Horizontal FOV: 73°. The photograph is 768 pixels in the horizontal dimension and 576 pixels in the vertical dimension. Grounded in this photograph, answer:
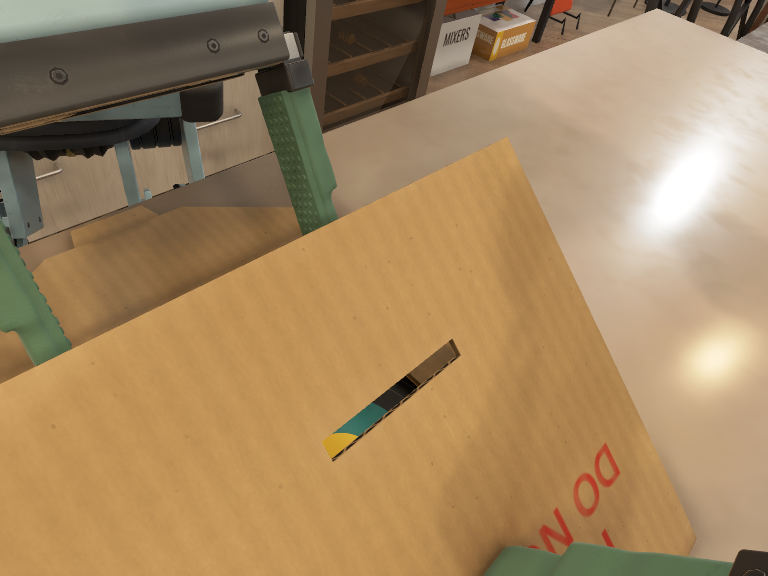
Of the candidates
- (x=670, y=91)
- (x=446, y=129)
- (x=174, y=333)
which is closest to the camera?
(x=174, y=333)

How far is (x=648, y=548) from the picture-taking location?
206mm

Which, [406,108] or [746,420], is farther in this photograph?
[406,108]

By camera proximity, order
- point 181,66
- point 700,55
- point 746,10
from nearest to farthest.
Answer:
point 181,66 → point 700,55 → point 746,10

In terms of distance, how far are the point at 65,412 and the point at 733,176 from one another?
545 millimetres

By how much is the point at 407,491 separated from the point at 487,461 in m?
0.033

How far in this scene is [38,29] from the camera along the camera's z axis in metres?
0.144

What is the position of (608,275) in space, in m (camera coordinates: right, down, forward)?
(0.151, -0.008, 0.348)

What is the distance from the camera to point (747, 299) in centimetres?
35.4

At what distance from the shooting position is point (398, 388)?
24.6 cm

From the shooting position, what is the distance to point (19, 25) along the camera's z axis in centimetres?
14.1

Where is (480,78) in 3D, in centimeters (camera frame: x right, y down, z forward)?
(9.8, -21.3, 52.7)

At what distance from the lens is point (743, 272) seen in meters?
0.375

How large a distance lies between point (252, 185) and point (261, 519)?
266 millimetres

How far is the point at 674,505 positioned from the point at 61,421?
9.12 inches

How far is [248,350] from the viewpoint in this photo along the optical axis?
132 mm

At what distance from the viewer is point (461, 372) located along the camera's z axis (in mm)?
169

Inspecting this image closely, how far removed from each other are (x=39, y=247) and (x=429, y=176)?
233mm

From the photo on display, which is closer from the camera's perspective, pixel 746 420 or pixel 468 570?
pixel 468 570

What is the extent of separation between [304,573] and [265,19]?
0.181 m

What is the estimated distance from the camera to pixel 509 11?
3.022 metres

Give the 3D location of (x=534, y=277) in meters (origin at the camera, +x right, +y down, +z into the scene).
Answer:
(0.057, -0.004, 0.198)

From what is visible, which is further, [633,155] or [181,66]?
[633,155]
